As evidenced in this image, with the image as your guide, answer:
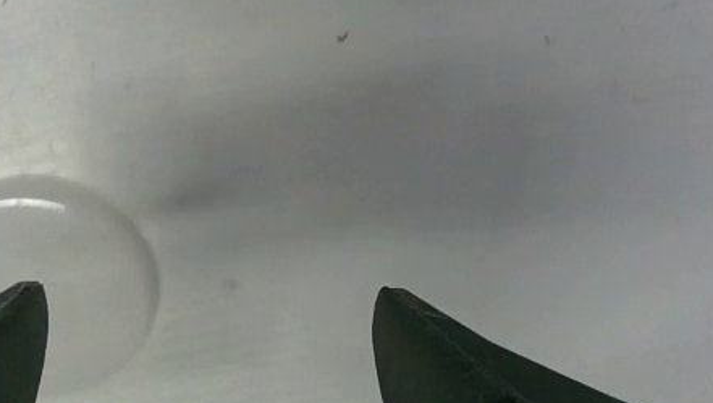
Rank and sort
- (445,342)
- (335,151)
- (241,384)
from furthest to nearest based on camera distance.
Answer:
(241,384) > (335,151) > (445,342)

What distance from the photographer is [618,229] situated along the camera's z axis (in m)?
0.202

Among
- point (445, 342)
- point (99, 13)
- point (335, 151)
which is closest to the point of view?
point (445, 342)

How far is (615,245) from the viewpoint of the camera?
20.4 centimetres

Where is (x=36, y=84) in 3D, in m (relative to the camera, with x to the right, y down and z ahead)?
(-0.078, -0.029, 0.161)

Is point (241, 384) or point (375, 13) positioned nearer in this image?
point (375, 13)

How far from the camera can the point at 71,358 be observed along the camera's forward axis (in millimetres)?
191

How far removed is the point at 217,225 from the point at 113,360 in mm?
52

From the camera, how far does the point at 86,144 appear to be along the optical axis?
16.9 centimetres

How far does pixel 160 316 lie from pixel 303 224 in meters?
0.048

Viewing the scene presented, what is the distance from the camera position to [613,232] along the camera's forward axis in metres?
0.202

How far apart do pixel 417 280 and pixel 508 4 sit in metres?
0.074

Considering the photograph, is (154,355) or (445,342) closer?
(445,342)

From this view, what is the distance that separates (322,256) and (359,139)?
3.4 centimetres

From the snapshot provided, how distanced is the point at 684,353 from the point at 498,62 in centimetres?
10.6

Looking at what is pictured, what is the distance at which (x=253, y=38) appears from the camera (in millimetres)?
167

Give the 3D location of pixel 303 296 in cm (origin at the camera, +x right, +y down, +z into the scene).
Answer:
(-1.5, 2.6, 19.5)

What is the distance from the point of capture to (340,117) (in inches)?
6.98

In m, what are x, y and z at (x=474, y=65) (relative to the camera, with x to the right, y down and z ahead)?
(0.027, -0.033, 0.178)

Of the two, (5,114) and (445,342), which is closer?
(445,342)

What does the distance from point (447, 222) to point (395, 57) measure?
4.7cm

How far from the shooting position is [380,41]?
0.172 meters

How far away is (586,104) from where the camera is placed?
0.187m
